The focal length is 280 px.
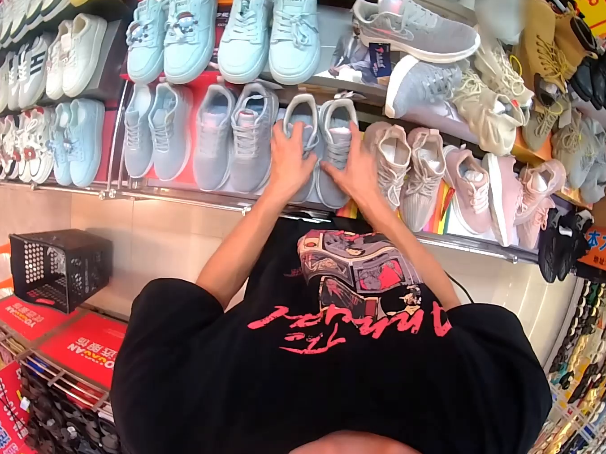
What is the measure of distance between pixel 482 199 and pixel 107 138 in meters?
0.973

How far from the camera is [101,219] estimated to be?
4.740 ft

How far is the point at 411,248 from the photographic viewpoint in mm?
431

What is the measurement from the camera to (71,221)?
4.604 feet

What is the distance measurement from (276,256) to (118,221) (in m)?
1.476

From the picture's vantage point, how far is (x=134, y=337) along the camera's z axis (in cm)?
24.0

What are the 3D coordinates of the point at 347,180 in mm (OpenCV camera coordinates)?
(83, -87, 503)

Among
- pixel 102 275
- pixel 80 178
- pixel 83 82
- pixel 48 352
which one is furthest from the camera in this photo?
pixel 102 275

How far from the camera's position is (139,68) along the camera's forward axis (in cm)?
42.7

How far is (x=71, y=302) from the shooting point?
1.015 metres

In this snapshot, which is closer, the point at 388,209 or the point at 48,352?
the point at 388,209

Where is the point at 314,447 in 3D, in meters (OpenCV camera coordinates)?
(0.010, 0.144, 0.138)

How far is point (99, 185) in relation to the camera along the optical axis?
607mm

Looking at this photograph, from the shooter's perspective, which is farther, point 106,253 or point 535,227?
point 106,253

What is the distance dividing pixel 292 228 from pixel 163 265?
4.653 ft

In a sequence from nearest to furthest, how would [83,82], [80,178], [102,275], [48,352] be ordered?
[83,82] < [80,178] < [48,352] < [102,275]

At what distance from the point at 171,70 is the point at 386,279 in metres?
0.530

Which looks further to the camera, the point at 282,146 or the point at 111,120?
the point at 111,120

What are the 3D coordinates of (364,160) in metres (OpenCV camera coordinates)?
(0.118, -0.127, 0.504)

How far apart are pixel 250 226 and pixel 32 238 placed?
57.01 inches

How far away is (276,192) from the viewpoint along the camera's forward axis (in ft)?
1.547

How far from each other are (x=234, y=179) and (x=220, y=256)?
22.8cm

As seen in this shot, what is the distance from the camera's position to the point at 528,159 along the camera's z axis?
1.789 feet
